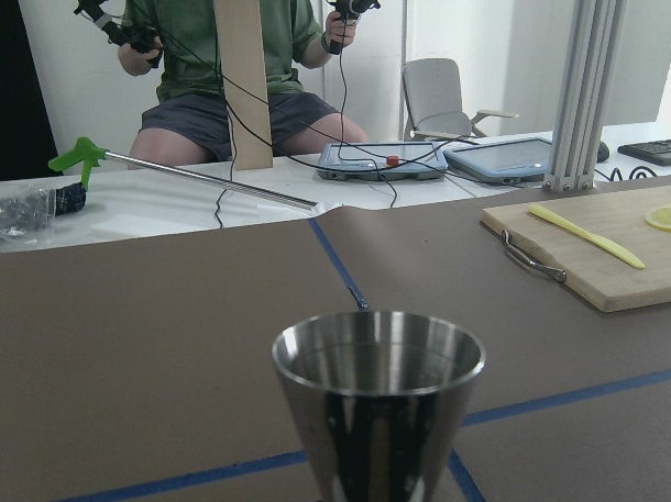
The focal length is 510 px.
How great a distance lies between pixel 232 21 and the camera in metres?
1.120

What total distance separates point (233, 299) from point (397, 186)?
0.680 meters

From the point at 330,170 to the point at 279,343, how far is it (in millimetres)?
977

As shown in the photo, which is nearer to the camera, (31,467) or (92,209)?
(31,467)

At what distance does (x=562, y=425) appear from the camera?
352mm

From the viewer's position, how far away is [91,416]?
14.54 inches

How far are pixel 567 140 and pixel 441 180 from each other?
0.455 meters

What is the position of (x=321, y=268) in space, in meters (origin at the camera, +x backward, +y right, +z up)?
(-0.566, -0.015, -0.020)

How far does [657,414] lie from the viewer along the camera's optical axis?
1.176 feet

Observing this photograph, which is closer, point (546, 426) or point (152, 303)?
point (546, 426)

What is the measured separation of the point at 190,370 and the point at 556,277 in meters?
0.369

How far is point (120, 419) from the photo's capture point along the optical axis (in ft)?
1.202

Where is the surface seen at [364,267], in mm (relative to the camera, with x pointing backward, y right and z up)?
(-567, 32, -18)

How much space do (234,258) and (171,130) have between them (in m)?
0.927

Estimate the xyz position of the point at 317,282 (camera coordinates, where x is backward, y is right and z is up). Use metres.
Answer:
(-0.539, -0.019, -0.034)

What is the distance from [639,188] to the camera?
2.497 ft

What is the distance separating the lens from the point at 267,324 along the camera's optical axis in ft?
1.542

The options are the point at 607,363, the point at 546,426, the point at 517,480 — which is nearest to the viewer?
the point at 517,480

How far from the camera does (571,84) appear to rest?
66.2cm

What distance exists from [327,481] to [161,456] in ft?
0.605

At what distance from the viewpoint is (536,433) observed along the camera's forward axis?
0.346 m

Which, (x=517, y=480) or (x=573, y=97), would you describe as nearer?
(x=517, y=480)

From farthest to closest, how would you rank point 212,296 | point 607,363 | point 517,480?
point 212,296
point 607,363
point 517,480
